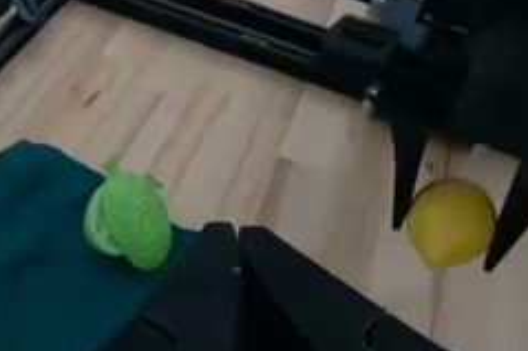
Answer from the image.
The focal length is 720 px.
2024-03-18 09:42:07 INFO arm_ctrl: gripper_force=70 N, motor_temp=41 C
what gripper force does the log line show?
70 N
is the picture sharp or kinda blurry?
kinda blurry
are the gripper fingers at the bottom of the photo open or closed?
closed
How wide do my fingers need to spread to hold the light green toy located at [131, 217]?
62 mm
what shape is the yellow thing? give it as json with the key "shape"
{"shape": "round"}
